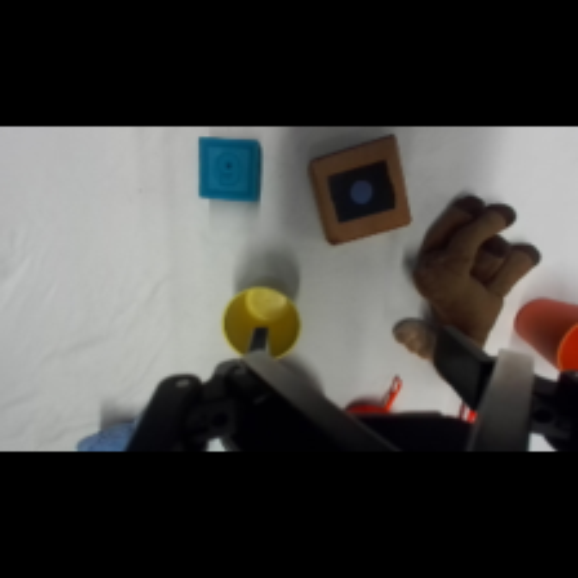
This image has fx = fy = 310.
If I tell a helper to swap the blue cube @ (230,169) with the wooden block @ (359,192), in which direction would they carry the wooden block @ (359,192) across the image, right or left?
Left.

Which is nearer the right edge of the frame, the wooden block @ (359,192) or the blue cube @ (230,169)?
The wooden block.

